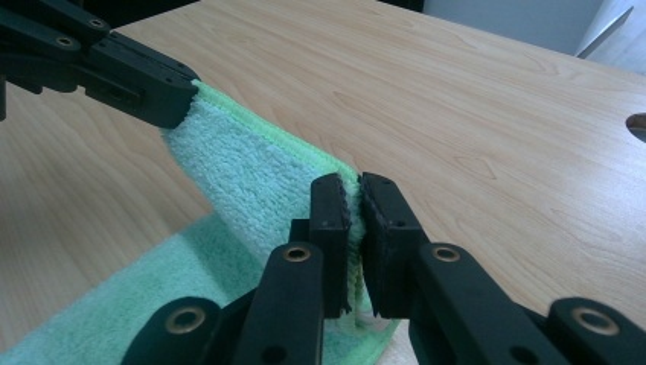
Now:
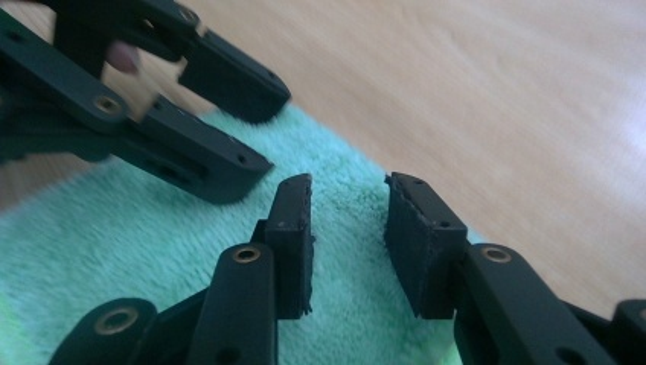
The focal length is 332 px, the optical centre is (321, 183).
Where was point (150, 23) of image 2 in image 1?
moved
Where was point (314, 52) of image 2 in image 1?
hidden
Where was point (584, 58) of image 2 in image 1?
[446, 184]
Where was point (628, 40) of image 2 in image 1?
[477, 169]
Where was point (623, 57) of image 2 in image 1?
[473, 182]
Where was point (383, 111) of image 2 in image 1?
hidden
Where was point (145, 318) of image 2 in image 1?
on the gripper
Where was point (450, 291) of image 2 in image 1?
on the gripper
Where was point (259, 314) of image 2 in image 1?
on the gripper
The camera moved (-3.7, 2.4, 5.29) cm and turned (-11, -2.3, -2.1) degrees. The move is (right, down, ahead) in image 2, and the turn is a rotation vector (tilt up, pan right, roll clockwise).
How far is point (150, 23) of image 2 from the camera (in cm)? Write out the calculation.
Match in image 1: it moved, so can't triangulate
Depth ≈ 11.9 cm
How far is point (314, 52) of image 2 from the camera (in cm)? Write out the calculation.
Match in image 1: hidden, so can't triangulate
Depth ≈ 17.8 cm
